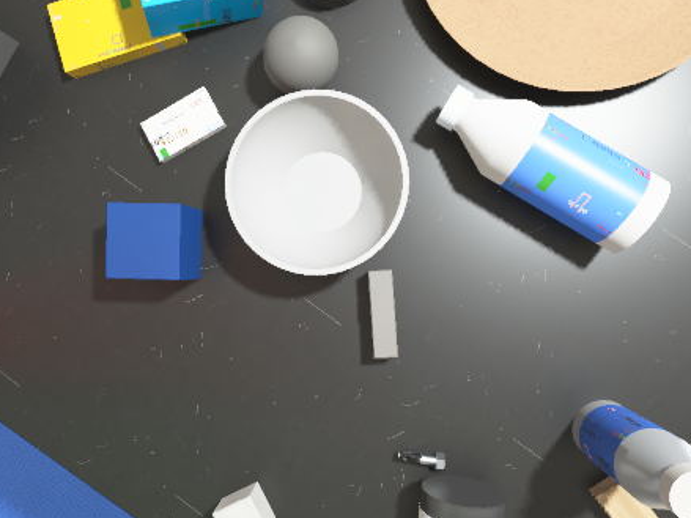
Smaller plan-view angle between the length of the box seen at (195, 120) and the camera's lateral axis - 28°
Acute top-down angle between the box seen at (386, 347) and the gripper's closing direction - 86°
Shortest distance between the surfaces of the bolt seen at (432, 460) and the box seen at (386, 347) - 7.6 centimeters
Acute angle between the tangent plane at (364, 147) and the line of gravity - 36°
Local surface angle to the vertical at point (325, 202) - 90°
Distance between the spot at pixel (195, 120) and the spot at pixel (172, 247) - 11.2 centimeters
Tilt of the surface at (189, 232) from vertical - 0°
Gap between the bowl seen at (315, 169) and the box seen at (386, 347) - 1.8 centimeters
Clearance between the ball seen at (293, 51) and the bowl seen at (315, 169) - 1.0 centimeters
